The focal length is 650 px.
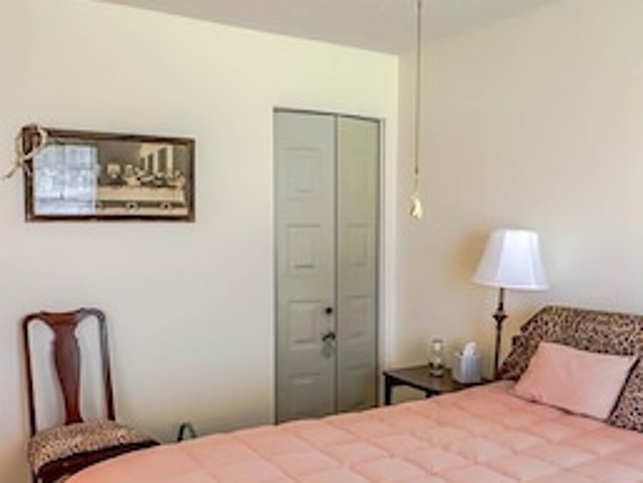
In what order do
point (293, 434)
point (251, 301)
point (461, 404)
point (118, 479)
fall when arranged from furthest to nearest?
point (251, 301)
point (461, 404)
point (293, 434)
point (118, 479)

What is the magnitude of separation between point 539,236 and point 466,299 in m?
0.63

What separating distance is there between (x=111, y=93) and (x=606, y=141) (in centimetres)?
229

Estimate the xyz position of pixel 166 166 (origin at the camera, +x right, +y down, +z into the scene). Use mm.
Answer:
(-756, -361, 3317)

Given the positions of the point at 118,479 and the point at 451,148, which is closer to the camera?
the point at 118,479

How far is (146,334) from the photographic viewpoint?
332 centimetres

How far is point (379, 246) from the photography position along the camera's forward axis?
4120 millimetres

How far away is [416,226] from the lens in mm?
3964

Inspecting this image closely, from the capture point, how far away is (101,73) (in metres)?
3.16

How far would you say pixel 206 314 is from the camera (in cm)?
348

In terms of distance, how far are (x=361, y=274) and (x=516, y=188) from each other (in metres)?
1.19

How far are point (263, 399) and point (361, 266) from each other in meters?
1.02

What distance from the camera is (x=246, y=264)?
141 inches

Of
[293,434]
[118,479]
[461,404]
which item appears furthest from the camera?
[461,404]

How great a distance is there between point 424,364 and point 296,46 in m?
1.97

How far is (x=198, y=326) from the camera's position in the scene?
347cm

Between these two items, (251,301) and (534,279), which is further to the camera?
(251,301)

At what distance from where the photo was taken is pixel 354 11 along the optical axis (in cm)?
318

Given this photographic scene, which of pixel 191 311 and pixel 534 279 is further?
pixel 191 311

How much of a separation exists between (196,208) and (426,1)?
152cm

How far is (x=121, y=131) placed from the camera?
321 centimetres

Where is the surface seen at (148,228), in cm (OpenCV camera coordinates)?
(-85, -5, 332)

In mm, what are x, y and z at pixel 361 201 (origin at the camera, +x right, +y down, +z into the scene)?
(268, -234, 4034)
